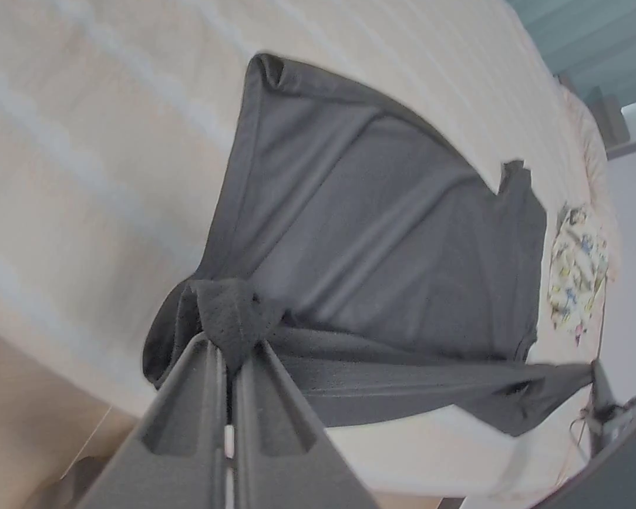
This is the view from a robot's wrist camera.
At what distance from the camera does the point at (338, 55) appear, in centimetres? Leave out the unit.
25.6

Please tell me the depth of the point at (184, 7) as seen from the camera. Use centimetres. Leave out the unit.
16.3

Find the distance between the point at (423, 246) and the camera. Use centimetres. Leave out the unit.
30.2

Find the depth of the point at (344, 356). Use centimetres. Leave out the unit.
23.0

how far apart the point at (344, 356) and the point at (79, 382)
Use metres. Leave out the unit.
0.173

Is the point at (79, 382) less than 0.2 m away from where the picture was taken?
yes

